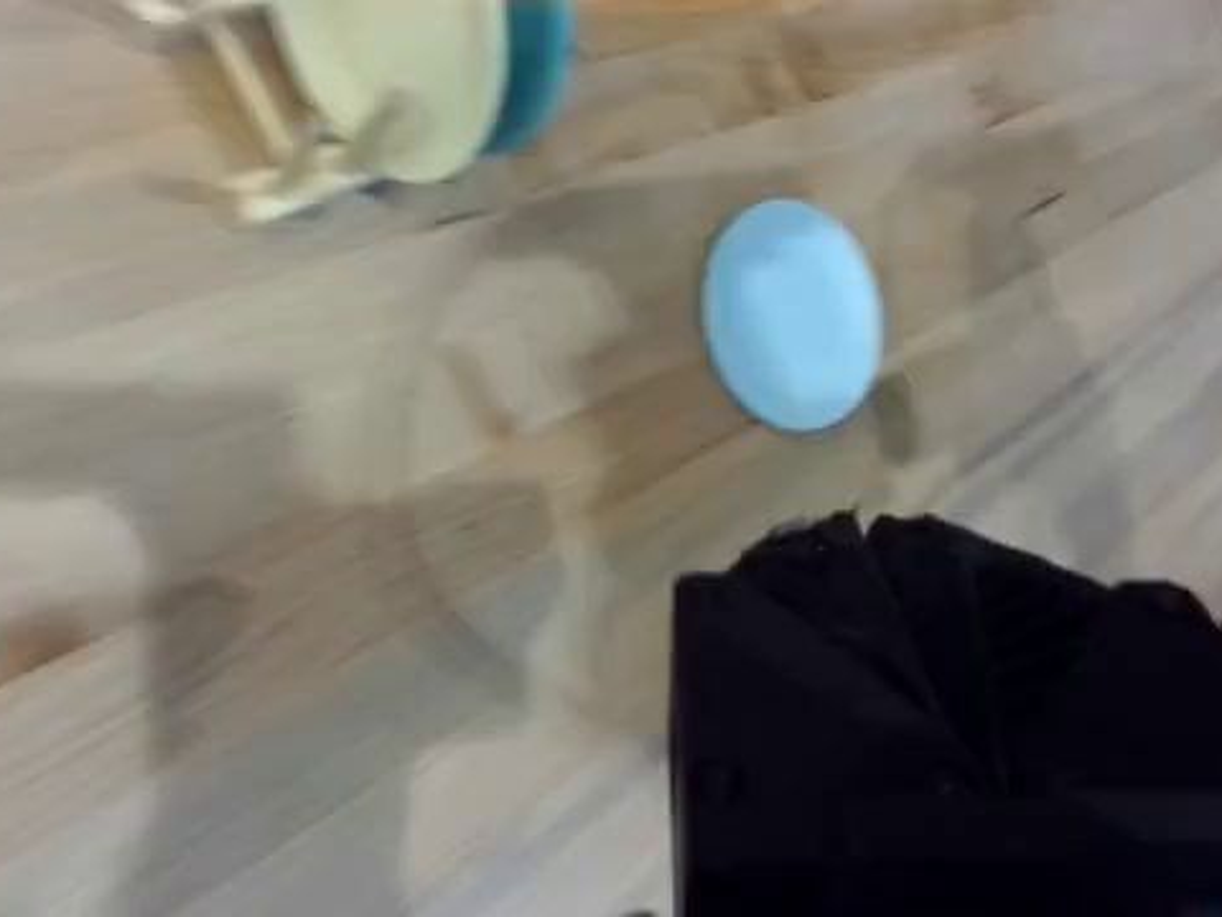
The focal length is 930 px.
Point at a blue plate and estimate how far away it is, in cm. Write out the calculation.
Pixel: (793, 291)
Opposite edges: (793, 202), (793, 429)
Apparent size = 429 - 202 = 227 px
Actual size ≈ 11.3 cm
Depth = focal length · actual size / apparent size = 930 · 11.3 / 227 = 46.3 cm
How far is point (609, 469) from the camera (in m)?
0.402
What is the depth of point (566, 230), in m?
0.398
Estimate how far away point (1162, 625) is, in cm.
15.4
